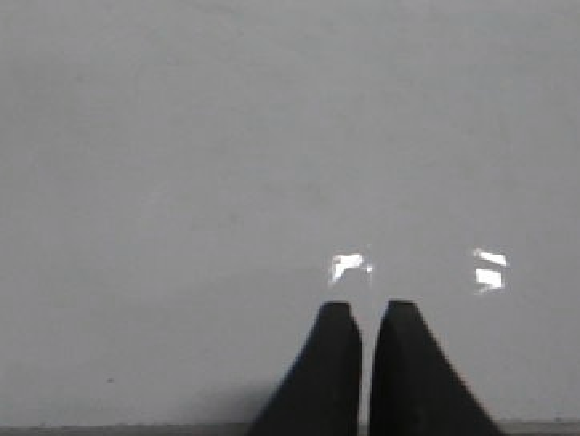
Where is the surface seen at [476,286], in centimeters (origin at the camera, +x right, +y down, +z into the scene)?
(3.8, 1.4, 16.1)

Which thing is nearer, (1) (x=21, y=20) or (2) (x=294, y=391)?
(2) (x=294, y=391)

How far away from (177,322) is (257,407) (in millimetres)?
23

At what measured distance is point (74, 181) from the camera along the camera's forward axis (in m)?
0.16

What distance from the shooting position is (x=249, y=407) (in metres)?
0.16

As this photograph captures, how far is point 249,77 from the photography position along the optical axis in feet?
0.53

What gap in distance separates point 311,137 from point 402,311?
0.199 ft

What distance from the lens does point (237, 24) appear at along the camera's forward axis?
16.2cm

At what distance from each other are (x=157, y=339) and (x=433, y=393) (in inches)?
3.35

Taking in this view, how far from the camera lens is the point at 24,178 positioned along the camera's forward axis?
16.2cm

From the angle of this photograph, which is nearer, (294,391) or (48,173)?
(294,391)

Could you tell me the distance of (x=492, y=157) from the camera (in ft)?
0.53

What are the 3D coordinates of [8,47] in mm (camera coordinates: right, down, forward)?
(-56, -34, 162)

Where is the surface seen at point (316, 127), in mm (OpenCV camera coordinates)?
(5, -19, 162)

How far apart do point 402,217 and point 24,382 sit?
7.9 centimetres

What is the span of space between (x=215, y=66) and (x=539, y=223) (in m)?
0.07

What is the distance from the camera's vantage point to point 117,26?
0.16 meters

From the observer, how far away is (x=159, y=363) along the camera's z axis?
0.16 meters

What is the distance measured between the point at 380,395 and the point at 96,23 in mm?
99

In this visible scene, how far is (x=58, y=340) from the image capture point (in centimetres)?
16.2

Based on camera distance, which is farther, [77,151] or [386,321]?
[77,151]
